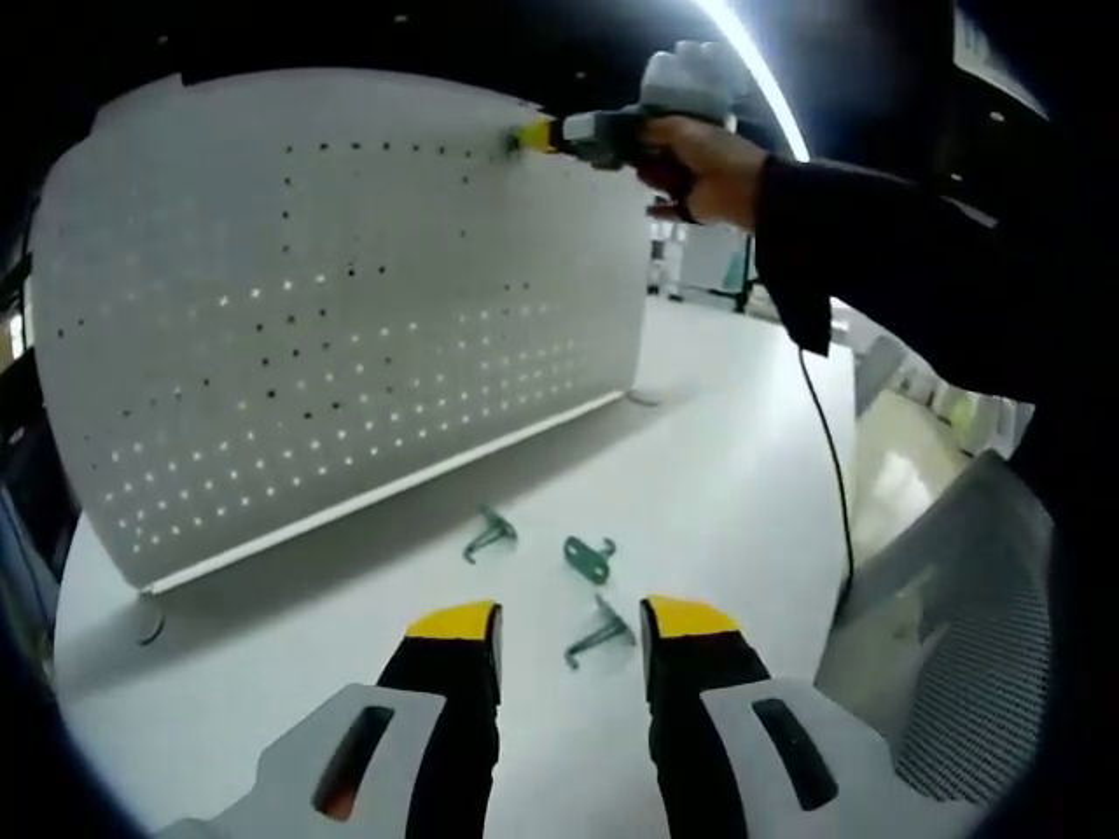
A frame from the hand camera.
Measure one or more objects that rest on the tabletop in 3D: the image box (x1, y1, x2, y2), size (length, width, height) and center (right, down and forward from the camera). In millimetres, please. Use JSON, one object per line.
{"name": "green plastic hook", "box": [563, 537, 617, 586], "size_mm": [43, 37, 22], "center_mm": [30, 102, 261]}

